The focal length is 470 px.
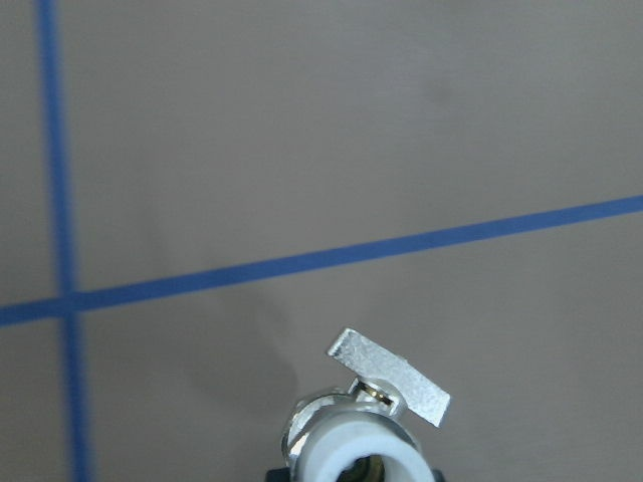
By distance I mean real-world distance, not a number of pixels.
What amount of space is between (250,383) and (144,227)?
10.0cm

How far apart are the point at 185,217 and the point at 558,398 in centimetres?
23.6

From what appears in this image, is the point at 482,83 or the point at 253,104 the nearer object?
the point at 253,104

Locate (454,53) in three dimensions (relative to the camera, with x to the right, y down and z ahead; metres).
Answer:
(0.083, -0.119, 0.292)

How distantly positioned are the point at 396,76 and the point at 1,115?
0.221 m

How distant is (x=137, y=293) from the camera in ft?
0.799

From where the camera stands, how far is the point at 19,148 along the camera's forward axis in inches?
9.63

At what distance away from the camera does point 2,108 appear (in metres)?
0.246

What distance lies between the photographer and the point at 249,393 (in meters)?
0.244

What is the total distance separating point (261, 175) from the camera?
0.262 meters

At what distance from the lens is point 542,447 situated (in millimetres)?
264

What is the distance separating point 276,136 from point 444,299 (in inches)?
5.30

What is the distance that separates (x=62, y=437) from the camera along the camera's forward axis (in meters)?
0.229

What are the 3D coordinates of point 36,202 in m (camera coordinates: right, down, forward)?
(-0.148, -0.021, 0.242)

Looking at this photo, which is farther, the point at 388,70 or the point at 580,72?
the point at 580,72

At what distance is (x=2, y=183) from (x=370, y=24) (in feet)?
0.741

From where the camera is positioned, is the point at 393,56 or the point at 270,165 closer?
the point at 270,165

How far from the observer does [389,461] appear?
0.135 meters

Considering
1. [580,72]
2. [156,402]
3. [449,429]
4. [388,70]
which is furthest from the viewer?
[580,72]

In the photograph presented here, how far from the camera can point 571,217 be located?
0.946ft

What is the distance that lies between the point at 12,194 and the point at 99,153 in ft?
0.158

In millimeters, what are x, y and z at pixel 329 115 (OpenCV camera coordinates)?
(4, -75, 274)

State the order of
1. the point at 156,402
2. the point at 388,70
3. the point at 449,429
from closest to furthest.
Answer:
the point at 156,402
the point at 449,429
the point at 388,70
